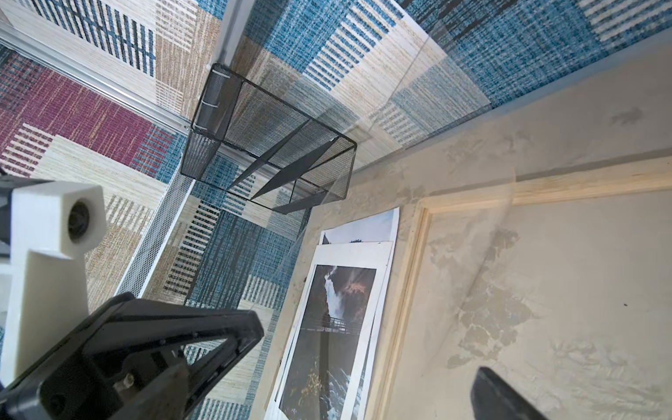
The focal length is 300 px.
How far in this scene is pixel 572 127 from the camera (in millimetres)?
353

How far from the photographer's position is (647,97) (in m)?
0.303

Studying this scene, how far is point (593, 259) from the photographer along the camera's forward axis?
0.286m

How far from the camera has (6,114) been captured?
65.3cm

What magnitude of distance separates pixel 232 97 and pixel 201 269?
508mm

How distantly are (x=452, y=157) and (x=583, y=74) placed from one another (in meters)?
0.182

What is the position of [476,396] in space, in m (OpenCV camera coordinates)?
(0.044, 0.055, 0.093)

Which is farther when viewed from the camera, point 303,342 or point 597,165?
point 303,342

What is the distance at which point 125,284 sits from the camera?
681 mm

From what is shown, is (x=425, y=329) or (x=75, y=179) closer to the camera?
(x=425, y=329)

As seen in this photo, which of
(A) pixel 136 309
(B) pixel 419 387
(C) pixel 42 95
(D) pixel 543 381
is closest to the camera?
(A) pixel 136 309

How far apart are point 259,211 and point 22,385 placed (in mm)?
826

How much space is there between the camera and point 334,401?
500 mm

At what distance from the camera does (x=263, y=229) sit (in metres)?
0.932

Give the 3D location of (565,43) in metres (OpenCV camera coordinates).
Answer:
(0.285, -0.194, 0.379)

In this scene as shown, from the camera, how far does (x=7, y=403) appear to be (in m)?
0.113

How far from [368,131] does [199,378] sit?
564 millimetres

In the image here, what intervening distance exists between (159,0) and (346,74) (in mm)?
323

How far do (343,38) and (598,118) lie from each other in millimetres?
344

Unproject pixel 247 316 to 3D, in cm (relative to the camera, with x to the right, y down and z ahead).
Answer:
(-5.1, 5.7, 16.8)

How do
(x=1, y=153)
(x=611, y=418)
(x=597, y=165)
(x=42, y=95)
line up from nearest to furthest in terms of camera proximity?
(x=611, y=418), (x=597, y=165), (x=1, y=153), (x=42, y=95)

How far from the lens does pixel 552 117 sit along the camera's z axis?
37.8 cm

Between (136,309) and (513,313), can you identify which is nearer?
(136,309)
